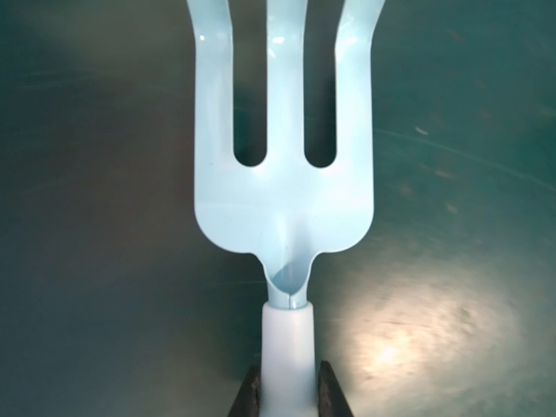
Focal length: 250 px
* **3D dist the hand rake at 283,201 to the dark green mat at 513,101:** 11 cm.
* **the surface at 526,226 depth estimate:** 10 cm.
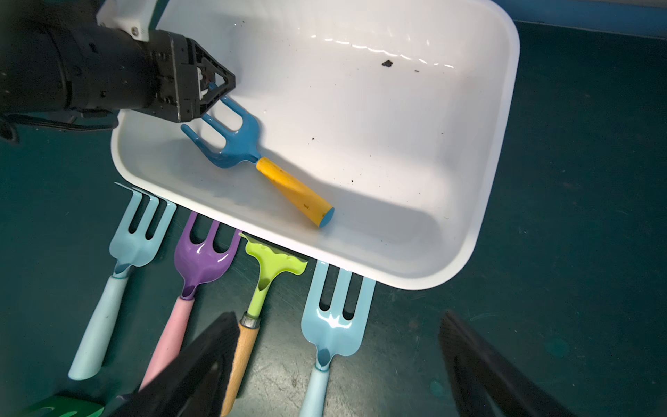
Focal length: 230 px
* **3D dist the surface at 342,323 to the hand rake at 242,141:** 22 cm.
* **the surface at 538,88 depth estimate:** 26 cm.
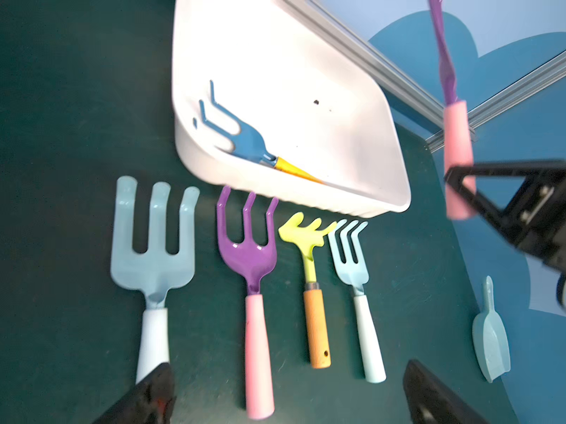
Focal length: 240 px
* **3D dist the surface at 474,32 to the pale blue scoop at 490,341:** 56 cm.
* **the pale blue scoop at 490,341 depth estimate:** 46 cm.
